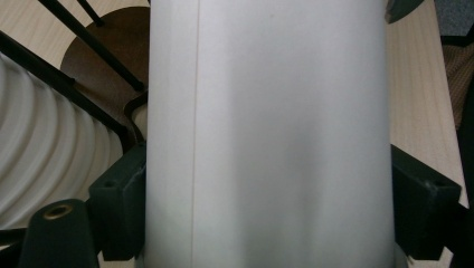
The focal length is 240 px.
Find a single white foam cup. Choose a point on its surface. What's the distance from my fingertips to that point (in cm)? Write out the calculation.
Where the fingertips would meet: pixel (257, 150), depth: about 11.4 cm
Single white foam cup: pixel (268, 127), depth: about 5.4 cm
Ahead = object depth - fingertip depth = 5.4 - 11.4 = -6.0 cm
Right of the fingertips: about -0.3 cm
Down from the fingertips: about -0.9 cm
Total distance = sqrt(ahead^2 + right^2 + down^2) = sqrt((-6.0)^2 + (-0.3)^2 + (-0.9)^2) = 6.1 cm
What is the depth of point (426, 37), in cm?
17.5
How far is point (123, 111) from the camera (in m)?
0.180
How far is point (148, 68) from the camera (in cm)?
19.7
